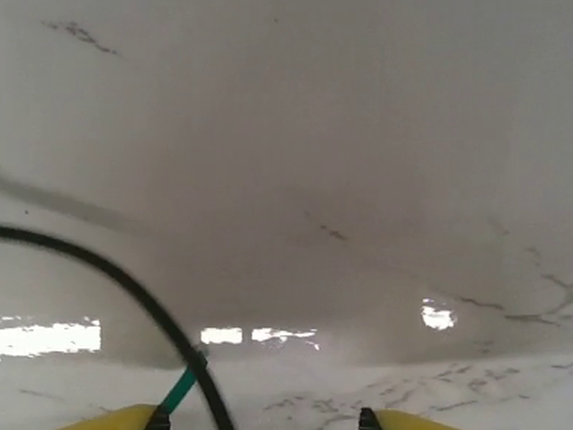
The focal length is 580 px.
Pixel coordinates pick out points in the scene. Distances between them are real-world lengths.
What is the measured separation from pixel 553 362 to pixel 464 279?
0.026 m

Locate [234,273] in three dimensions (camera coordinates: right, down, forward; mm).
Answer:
(-9, 10, 101)

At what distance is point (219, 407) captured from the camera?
0.360ft

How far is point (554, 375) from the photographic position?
0.111m

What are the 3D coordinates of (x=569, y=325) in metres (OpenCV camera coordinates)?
(0.052, 0.020, 0.107)

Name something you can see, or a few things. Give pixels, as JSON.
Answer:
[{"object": "green strand", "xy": [178, 392]}]

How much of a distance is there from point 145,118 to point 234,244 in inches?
1.01

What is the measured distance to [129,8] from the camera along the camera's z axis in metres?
0.086

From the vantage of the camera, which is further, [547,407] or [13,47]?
[547,407]

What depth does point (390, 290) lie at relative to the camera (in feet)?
0.339

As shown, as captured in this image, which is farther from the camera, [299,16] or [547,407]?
[547,407]

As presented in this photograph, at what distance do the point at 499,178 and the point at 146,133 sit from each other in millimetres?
59

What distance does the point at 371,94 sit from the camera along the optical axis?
3.62 inches

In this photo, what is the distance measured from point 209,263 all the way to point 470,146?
4.8 cm

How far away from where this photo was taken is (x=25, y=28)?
0.086m

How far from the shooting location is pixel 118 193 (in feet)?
0.313

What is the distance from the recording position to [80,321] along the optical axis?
10.3 cm
